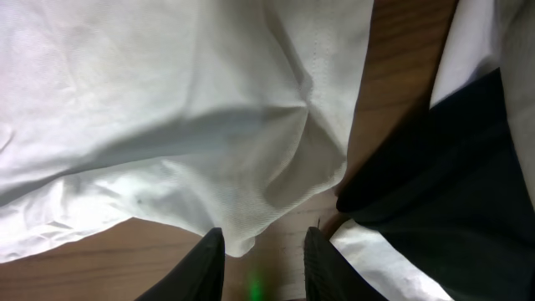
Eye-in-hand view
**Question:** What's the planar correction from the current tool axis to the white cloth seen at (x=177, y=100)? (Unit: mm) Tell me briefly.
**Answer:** It's 45 millimeters to the left and 36 millimeters up.

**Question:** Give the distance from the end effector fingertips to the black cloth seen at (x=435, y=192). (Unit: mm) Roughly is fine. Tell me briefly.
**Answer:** I'd put it at 103 millimeters.

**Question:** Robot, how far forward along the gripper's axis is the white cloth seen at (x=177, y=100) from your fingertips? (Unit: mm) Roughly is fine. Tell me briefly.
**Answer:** Close to 65 millimeters.

